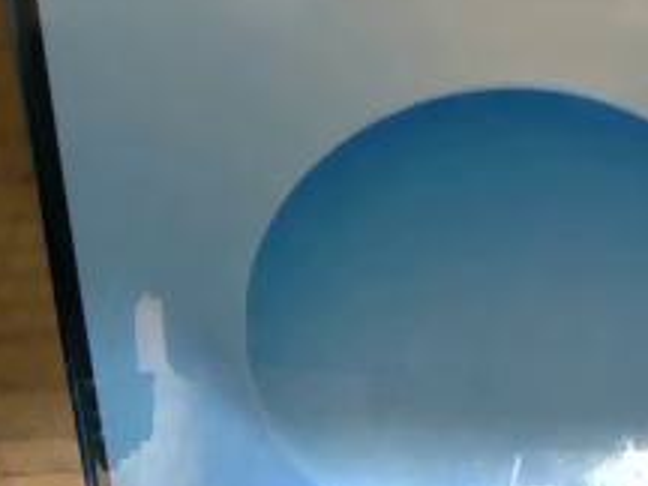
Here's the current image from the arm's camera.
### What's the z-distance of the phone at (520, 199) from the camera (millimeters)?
Approx. 75 millimeters

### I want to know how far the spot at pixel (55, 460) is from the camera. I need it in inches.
Approx. 4 inches

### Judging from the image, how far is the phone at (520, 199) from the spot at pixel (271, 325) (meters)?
Approx. 0.02 meters

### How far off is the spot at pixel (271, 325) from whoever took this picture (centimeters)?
Approx. 8 centimeters

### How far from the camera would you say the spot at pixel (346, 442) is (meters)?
Approx. 0.09 meters

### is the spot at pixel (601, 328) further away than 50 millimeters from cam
Yes

